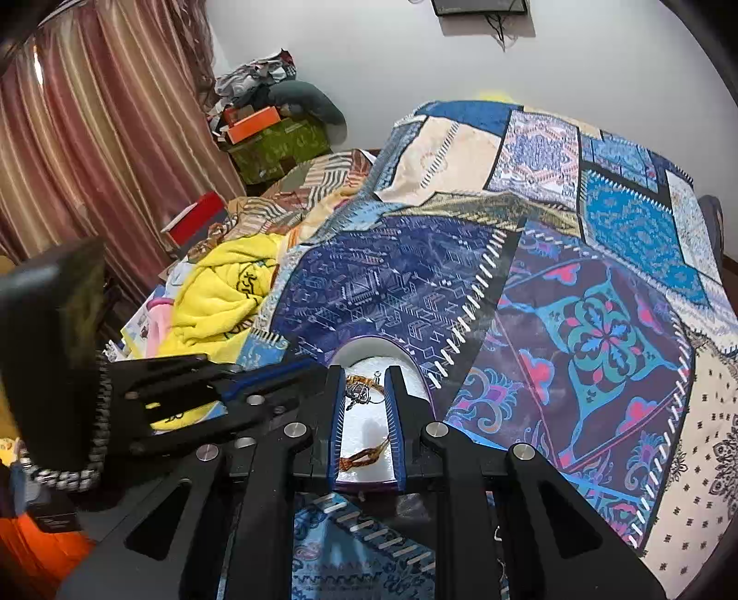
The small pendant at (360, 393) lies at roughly 6.7 inches from the camera.
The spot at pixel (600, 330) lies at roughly 6.0 inches from the camera.
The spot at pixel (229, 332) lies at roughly 16.2 inches from the camera.
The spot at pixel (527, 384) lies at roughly 6.4 inches from the camera.
